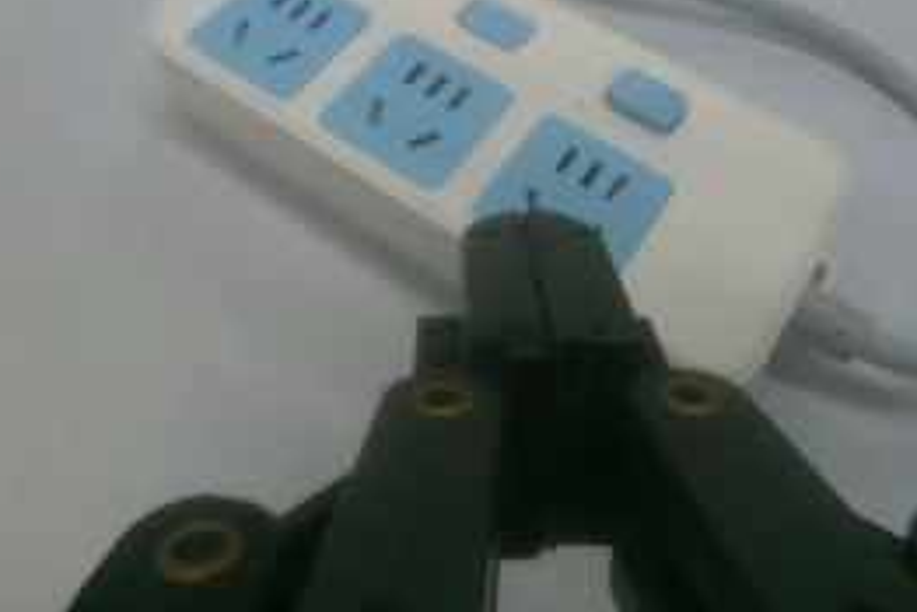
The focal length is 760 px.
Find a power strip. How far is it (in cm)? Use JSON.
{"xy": [446, 103], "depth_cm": 17.8}
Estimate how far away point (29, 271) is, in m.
0.19
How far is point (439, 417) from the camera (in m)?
0.07
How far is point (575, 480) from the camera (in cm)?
8.1
